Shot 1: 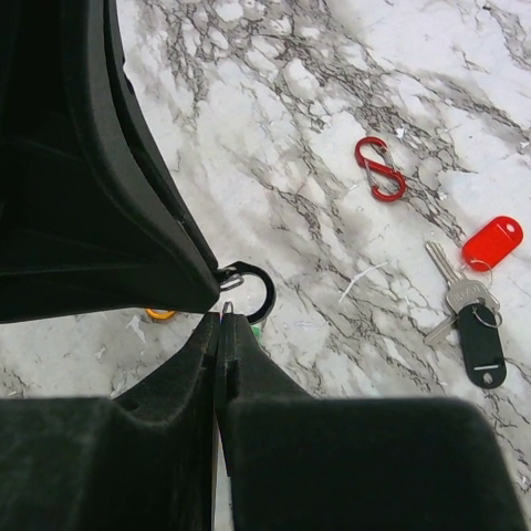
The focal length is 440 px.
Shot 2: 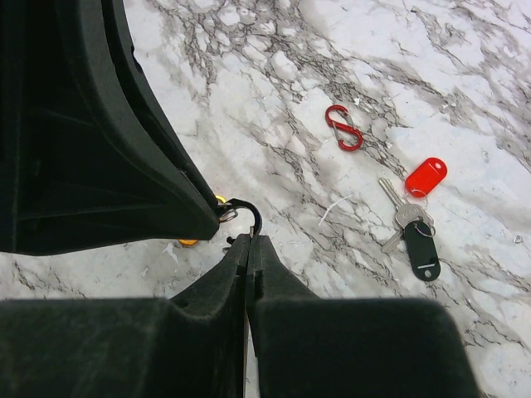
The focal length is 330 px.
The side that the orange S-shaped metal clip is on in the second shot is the right.
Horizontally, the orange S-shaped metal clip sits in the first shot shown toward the right.
